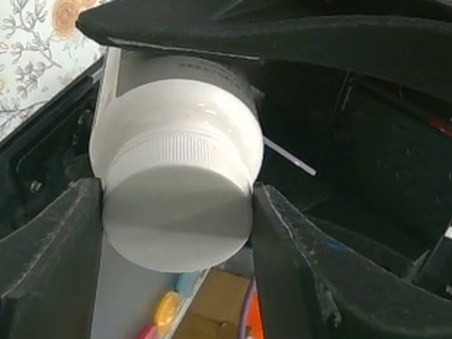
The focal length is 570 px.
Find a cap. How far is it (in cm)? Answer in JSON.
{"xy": [179, 185], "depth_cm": 13.6}
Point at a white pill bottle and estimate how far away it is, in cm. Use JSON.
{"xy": [175, 138], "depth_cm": 13.9}
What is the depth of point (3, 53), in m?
0.45
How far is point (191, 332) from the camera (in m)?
2.30
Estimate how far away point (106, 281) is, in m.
0.71
